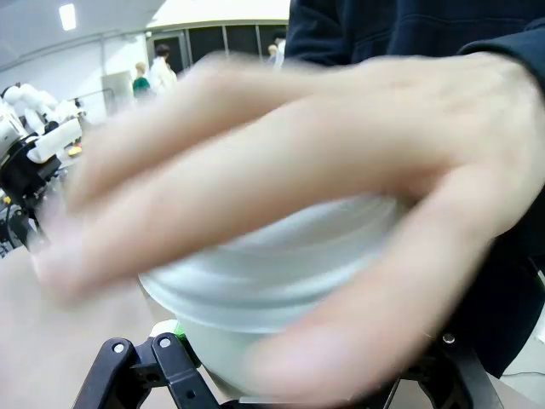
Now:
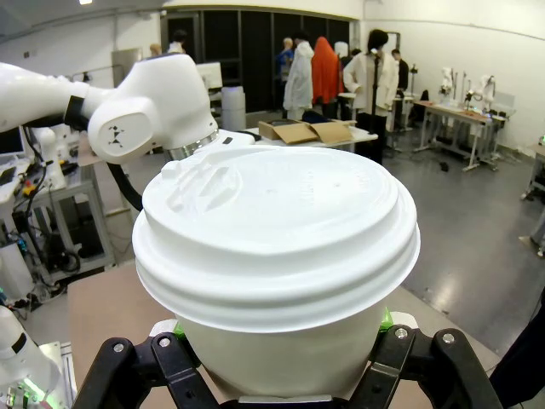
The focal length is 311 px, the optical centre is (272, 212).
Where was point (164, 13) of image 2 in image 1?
[149, 34]
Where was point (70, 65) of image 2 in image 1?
[62, 92]
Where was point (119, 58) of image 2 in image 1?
[109, 82]
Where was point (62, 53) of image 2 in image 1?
[52, 81]
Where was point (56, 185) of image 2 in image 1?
hidden
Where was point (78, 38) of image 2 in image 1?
[67, 66]
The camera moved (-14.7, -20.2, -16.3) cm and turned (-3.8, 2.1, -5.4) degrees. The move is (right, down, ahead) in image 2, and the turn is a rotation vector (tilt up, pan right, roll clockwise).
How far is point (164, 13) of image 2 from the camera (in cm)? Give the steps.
In image 1: (149, 34)
Lens distortion: too large to triangulate
Estimated depth: about 505.2 cm
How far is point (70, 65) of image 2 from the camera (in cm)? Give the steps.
In image 1: (62, 92)
Lens distortion: too large to triangulate
Estimated depth: about 455.1 cm
